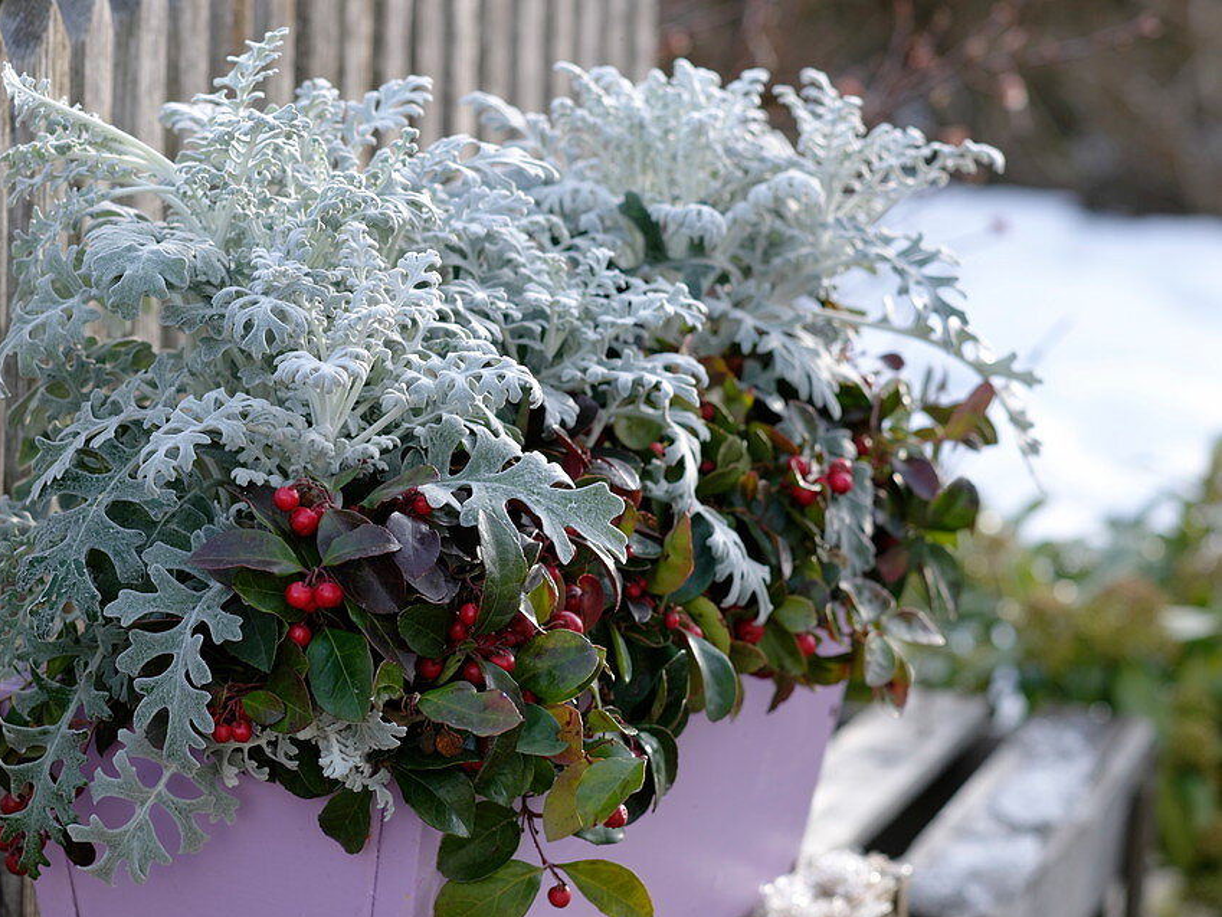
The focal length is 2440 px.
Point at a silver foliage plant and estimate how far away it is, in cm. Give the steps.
Pixel: (229, 413)
Endpoints: (28, 863), (387, 84)
Span in pixels = sqrt((387 - 28)^2 + (863 - 84)^2) = 858 px
Physical span ≈ 40.0 cm
Distance = focal length * physical span / span in pixels = 2440 * 40.0 / 858 = 113.8 cm
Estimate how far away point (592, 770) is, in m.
1.11
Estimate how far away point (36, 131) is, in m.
1.18
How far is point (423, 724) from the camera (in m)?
1.10
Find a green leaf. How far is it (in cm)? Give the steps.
Pixel: (498, 570)
Endpoints: (498, 516), (498, 628)
Span in pixels = 628 - 516 = 112 px
Physical span ≈ 4.9 cm
Distance = focal length * physical span / span in pixels = 2440 * 4.9 / 112 = 106.8 cm
